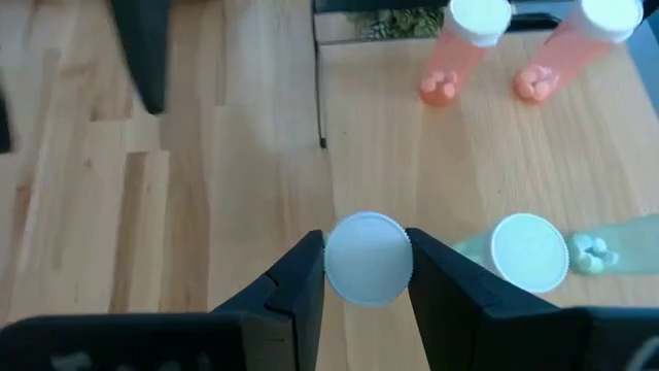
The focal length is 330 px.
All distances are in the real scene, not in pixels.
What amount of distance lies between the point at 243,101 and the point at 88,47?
199mm

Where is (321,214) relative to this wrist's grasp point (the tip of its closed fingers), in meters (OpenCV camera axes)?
(-0.024, 0.010, 0.220)

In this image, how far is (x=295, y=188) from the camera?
0.336 meters

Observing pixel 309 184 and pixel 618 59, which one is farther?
pixel 309 184

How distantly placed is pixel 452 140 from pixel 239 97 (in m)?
0.255

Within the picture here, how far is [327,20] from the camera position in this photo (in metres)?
0.400

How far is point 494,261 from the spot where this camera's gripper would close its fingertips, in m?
0.043

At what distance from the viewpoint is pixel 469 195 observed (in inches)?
7.29

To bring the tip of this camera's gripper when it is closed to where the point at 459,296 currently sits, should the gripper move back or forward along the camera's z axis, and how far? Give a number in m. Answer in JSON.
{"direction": "back", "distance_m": 0.042}

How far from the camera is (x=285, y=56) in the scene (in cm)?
38.4

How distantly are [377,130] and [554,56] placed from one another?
0.099 meters

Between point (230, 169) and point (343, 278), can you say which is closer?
point (343, 278)

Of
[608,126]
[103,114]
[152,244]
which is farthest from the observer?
[103,114]

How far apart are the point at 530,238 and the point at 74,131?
42.4cm

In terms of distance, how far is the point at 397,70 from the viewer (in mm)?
204

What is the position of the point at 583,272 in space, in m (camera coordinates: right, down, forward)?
(0.126, 0.044, 0.167)

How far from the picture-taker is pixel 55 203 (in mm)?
326

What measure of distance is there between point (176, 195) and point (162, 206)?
17 mm

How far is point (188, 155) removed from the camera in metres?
0.344

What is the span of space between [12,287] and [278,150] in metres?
0.272

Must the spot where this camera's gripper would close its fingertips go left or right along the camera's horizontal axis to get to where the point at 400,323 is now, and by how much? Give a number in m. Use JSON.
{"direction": "right", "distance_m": 0.021}

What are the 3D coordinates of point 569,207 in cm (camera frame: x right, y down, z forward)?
(13.0, 1.2, 18.3)

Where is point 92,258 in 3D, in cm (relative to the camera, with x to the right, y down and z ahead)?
(-23.0, 6.8, 31.1)

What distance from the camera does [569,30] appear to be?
0.512ft

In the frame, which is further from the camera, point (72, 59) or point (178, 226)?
point (72, 59)

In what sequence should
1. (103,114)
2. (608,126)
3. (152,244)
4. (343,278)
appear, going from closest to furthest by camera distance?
(343,278), (608,126), (152,244), (103,114)

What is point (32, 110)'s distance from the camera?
35.6 centimetres
